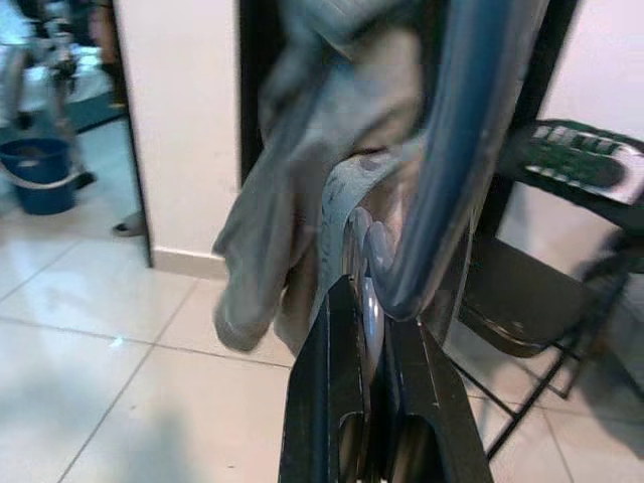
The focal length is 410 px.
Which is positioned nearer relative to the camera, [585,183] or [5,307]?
[585,183]

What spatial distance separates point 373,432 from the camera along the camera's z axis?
72mm

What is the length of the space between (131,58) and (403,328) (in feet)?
3.773

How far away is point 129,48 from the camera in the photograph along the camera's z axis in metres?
0.996

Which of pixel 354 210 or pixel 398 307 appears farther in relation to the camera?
pixel 354 210

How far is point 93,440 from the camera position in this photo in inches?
34.23

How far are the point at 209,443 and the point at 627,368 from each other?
945 millimetres

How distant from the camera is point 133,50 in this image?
0.998m

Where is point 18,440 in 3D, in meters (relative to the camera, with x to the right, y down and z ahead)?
(-0.633, 0.422, 0.850)

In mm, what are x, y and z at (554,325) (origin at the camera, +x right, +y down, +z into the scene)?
(452, 172, 795)

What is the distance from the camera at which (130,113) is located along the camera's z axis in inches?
42.42

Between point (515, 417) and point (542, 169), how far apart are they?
1.734 ft

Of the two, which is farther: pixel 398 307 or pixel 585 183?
pixel 585 183

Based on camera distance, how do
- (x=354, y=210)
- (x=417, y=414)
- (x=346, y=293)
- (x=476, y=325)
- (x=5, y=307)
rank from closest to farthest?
1. (x=417, y=414)
2. (x=346, y=293)
3. (x=354, y=210)
4. (x=476, y=325)
5. (x=5, y=307)

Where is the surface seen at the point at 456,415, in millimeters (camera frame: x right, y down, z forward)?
(21, 28, 65)

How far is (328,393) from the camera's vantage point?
0.216 feet

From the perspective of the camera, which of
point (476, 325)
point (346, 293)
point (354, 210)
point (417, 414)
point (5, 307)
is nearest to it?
point (417, 414)

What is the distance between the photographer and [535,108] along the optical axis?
985 mm

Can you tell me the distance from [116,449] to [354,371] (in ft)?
3.267

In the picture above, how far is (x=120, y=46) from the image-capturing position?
0.994 m

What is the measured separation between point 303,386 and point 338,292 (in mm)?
21

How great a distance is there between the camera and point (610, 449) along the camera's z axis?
892 millimetres

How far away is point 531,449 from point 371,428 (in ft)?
3.370
